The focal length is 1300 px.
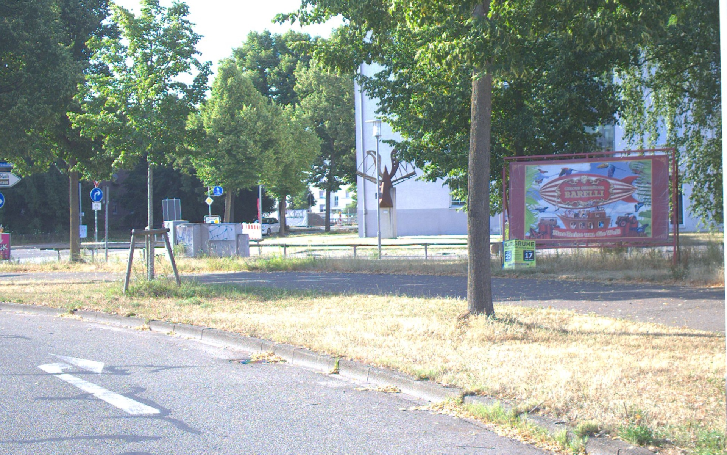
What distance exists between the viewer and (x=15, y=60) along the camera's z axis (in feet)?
96.9

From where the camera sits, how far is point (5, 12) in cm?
3048

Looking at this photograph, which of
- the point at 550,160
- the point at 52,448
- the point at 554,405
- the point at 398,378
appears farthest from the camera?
the point at 550,160

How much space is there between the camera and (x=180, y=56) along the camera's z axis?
2289 cm

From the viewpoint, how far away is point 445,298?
22.3m

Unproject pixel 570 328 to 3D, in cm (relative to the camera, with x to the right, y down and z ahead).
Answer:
(260, 130, 1608)

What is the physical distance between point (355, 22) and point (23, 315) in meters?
9.45

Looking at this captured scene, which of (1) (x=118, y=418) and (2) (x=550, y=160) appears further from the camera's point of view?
(2) (x=550, y=160)

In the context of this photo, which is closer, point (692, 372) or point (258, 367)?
point (692, 372)

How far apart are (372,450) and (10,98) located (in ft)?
74.6

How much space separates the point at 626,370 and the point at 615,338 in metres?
3.24

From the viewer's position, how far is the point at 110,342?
1685cm

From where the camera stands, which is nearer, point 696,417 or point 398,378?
point 696,417

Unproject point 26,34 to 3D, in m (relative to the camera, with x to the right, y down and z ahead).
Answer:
(-7.67, -4.28, 29.71)

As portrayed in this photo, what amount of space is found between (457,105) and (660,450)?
66.8 ft

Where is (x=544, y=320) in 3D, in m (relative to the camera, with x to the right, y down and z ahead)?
(2.47, 1.30, 17.50)

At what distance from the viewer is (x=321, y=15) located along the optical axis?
664 inches

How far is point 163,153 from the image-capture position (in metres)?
22.9

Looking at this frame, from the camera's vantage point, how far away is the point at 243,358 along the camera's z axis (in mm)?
14749

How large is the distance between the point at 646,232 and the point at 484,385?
1627cm

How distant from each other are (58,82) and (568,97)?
38.1 ft

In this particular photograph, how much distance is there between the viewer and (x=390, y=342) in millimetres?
14440

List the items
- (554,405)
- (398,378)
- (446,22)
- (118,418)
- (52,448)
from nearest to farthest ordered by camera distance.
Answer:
1. (52,448)
2. (554,405)
3. (118,418)
4. (398,378)
5. (446,22)
